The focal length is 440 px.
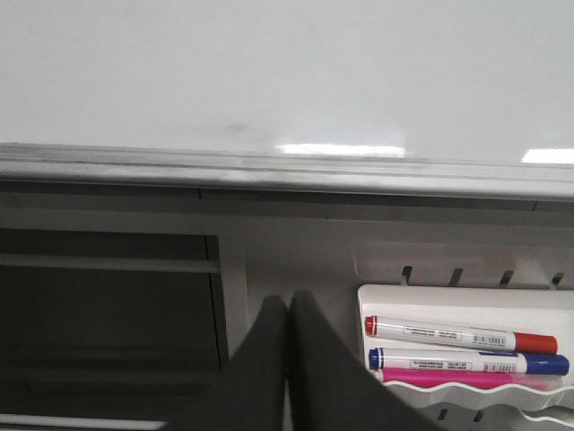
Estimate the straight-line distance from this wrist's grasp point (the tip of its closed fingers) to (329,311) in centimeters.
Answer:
27.9

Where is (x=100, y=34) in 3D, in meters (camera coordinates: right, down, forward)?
(-0.108, -0.098, 0.252)

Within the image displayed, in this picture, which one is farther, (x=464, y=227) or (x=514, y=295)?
(x=514, y=295)

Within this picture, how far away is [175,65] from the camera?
0.254m

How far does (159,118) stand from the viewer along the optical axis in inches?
10.09

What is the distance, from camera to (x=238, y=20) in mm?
251

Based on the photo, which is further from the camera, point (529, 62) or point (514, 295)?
point (514, 295)

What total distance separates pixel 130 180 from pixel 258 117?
8.3 cm

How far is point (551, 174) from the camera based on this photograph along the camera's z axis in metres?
0.258

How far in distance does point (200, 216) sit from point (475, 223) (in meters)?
0.184

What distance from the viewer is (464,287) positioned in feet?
1.222

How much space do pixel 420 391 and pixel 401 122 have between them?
0.622 ft

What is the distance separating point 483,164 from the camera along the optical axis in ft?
0.846

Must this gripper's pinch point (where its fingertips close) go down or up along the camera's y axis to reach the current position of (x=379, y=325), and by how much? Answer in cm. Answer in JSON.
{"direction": "down", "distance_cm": 6.3}

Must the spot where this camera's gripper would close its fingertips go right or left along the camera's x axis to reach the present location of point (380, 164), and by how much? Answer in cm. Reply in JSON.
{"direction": "right", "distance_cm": 5.2}

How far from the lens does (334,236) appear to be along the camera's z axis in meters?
0.329

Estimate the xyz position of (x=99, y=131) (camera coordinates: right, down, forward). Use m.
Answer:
(-0.111, -0.043, 0.257)

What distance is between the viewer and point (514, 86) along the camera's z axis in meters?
0.256

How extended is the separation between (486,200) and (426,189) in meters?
0.044

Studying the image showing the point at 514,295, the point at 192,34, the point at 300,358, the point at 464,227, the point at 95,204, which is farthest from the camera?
the point at 514,295

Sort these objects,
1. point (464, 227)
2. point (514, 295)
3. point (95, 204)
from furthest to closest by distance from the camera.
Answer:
point (514, 295)
point (464, 227)
point (95, 204)

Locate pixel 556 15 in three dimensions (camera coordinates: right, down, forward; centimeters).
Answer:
(15.3, -10.9, 25.4)

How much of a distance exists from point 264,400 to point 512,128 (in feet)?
0.799

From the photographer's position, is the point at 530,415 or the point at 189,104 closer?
the point at 189,104

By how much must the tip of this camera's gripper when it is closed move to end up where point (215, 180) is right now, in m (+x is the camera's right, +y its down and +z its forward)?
(-0.044, -0.047, 0.138)

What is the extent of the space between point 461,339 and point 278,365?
0.310 metres

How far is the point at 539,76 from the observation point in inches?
10.07
